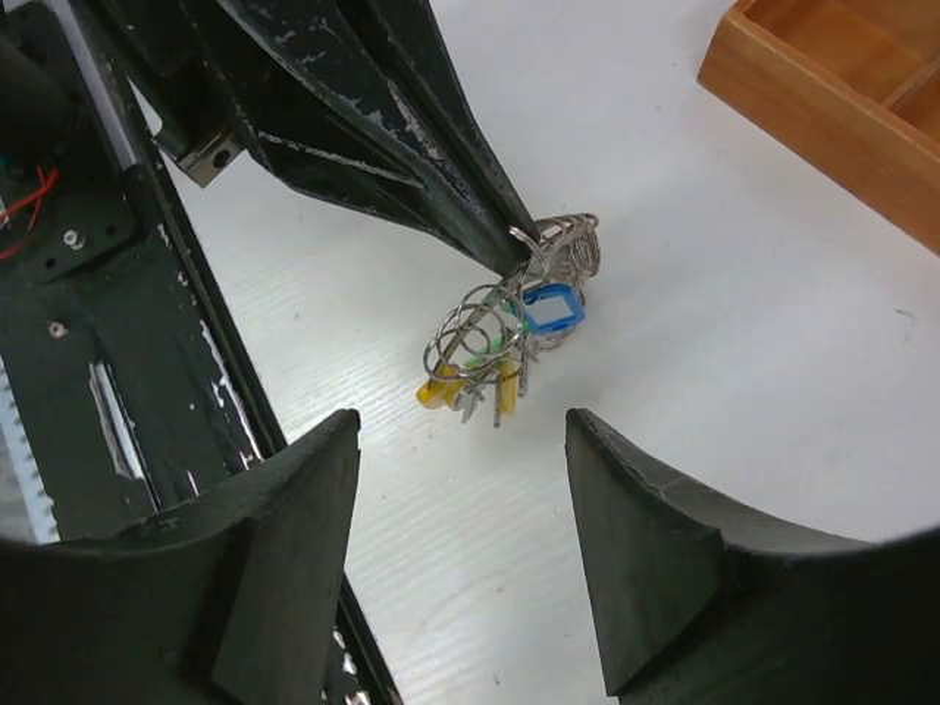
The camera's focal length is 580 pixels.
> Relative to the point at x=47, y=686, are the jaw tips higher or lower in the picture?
Higher.
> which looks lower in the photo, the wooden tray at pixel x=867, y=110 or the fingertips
The fingertips.
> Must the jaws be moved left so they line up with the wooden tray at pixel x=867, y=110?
No.
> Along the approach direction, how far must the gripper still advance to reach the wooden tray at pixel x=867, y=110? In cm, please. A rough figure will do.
About 16 cm.
